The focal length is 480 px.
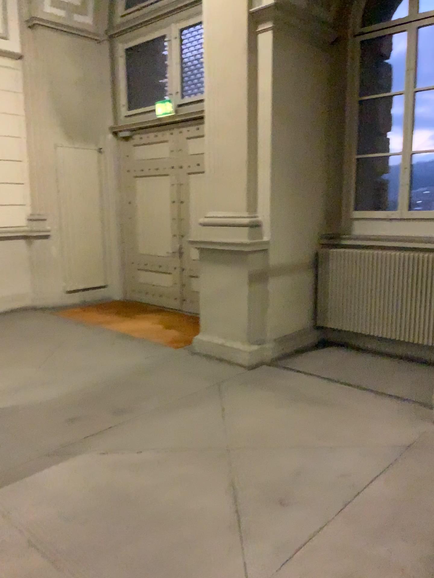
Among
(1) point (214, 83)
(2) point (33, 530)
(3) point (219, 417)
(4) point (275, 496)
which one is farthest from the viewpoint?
(1) point (214, 83)

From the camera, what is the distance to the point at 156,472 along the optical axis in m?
3.03

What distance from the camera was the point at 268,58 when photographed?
15.4ft

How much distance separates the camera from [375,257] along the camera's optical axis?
4988 mm

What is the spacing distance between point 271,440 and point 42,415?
1.82m

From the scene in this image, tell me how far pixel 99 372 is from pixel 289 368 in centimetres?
191

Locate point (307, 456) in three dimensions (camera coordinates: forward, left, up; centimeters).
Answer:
(321, -61, -116)

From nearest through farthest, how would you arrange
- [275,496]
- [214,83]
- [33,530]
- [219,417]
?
[33,530]
[275,496]
[219,417]
[214,83]

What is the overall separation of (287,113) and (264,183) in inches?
31.5

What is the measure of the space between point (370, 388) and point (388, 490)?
1.56 metres

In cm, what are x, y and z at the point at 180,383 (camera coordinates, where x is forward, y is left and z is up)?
(452, 33, -95)

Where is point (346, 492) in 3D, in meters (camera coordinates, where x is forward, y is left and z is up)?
(2.81, -0.76, -1.22)

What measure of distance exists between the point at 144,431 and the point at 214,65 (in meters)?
3.60

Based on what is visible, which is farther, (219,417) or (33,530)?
(219,417)

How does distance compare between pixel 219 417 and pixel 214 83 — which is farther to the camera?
pixel 214 83

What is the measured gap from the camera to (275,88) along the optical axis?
477 centimetres

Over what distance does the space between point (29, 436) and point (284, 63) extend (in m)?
4.13

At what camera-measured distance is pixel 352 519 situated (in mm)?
2570

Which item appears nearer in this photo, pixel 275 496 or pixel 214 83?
pixel 275 496

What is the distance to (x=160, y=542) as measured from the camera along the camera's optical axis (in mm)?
2406

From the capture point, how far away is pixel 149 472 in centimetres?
303

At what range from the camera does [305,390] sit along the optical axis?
4.35m

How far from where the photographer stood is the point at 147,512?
263 cm
